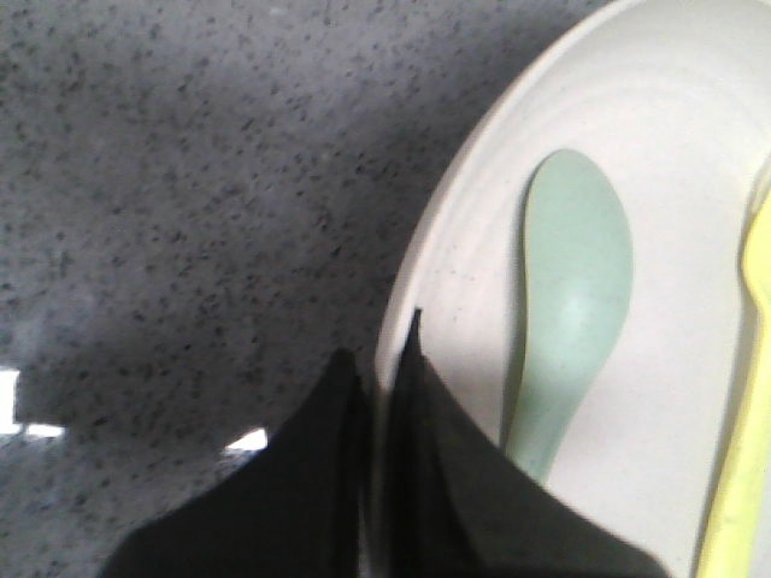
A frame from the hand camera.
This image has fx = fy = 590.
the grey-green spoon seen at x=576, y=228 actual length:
82 millimetres
